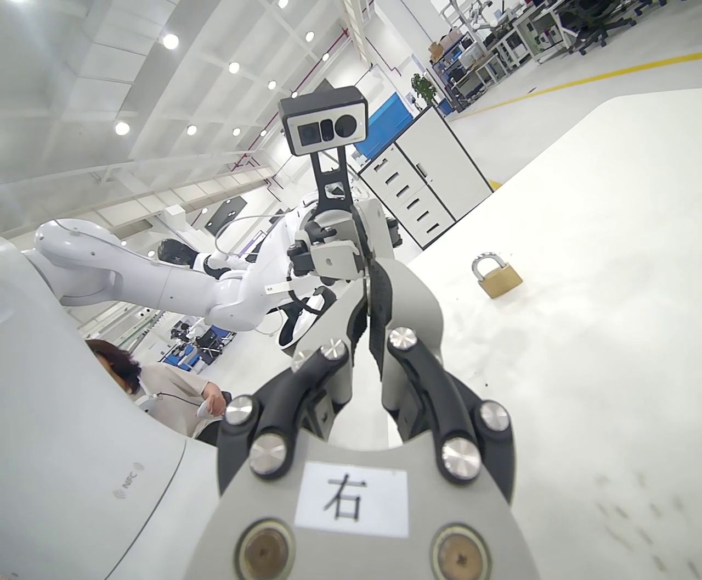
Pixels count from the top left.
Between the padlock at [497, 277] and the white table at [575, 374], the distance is 14 cm.
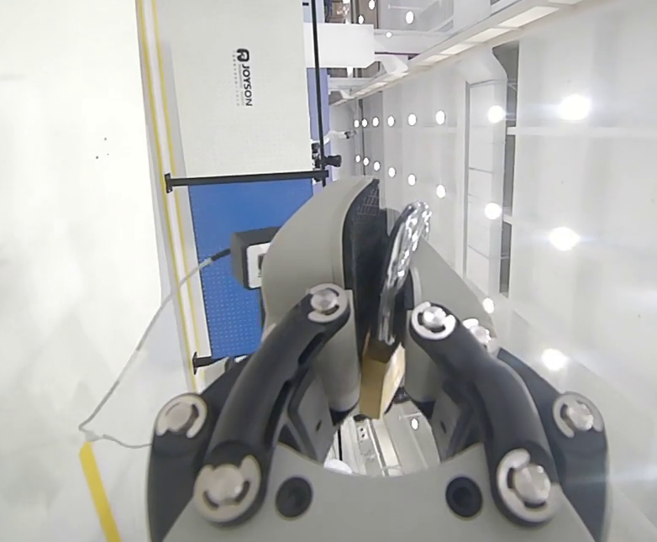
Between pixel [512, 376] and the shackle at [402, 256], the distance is 5 cm.
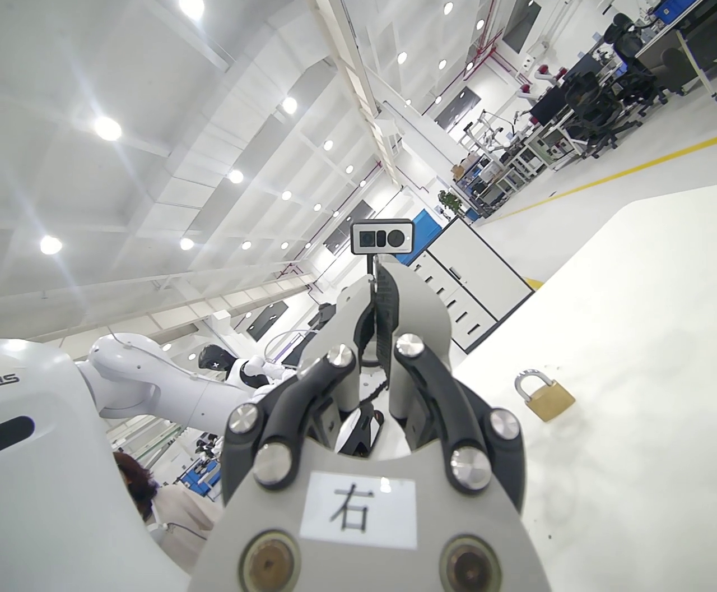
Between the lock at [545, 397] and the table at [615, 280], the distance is 22 cm.
